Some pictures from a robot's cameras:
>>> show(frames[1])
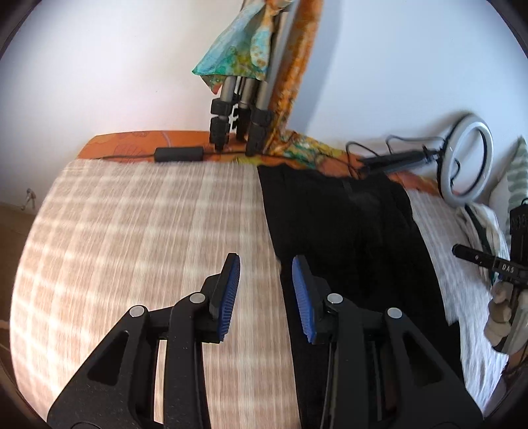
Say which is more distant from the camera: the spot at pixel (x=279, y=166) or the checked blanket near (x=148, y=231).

the spot at pixel (x=279, y=166)

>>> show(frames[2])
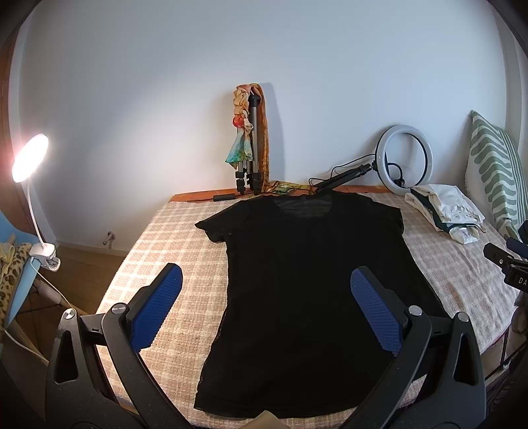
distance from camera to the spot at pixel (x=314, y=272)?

about 34.0 cm

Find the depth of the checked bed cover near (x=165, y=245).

about 43.5 cm

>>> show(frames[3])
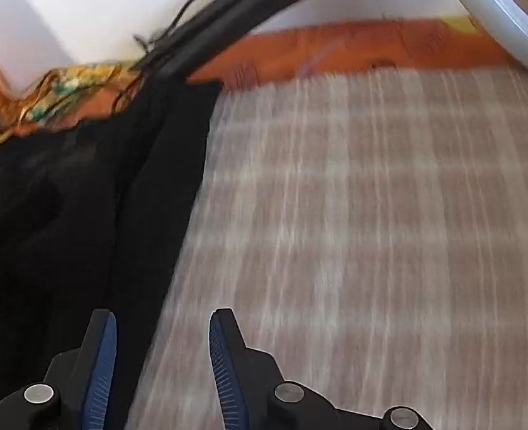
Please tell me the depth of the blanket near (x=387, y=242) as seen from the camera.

about 15.9 cm

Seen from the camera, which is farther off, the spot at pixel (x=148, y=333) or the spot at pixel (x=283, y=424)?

the spot at pixel (x=148, y=333)

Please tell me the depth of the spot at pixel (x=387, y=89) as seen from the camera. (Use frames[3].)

about 20.7 cm

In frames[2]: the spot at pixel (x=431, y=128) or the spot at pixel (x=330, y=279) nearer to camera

the spot at pixel (x=330, y=279)

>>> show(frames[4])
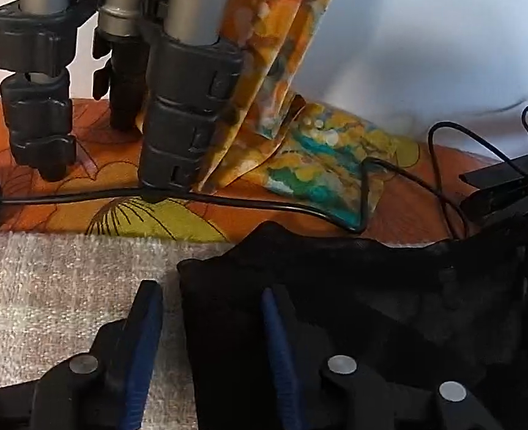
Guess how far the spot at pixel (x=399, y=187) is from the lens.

about 17.2 cm

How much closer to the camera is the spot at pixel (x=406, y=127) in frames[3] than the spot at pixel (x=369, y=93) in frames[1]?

5.7 cm

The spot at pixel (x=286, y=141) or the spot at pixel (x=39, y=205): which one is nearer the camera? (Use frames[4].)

the spot at pixel (x=39, y=205)

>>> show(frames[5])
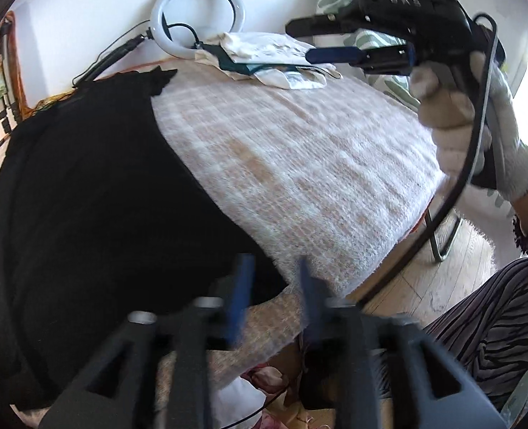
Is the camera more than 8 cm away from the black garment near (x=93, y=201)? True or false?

true

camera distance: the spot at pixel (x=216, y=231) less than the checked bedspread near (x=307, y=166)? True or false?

true

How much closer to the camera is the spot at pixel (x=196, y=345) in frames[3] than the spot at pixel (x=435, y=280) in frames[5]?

41.8 cm

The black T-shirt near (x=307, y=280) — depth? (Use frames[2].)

about 32.3 cm

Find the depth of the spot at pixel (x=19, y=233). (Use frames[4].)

about 10.2 cm

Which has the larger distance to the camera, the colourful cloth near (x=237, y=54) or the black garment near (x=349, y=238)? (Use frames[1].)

the black garment

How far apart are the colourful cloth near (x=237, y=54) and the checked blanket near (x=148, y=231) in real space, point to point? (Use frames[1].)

about 19.0 cm

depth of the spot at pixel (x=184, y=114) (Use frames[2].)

about 54.8 cm

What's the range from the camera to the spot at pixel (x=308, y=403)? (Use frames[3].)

about 7.3 cm

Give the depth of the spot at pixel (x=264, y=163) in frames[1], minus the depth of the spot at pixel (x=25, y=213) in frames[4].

15.2 cm

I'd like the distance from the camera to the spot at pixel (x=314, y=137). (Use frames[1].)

about 31.4 cm

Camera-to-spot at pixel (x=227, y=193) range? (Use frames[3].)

about 19.5 cm

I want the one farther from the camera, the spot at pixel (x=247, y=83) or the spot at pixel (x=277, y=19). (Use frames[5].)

the spot at pixel (x=277, y=19)

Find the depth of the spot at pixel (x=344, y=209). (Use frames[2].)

about 50.7 cm

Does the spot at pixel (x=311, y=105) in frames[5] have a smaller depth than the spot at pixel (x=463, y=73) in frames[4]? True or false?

false

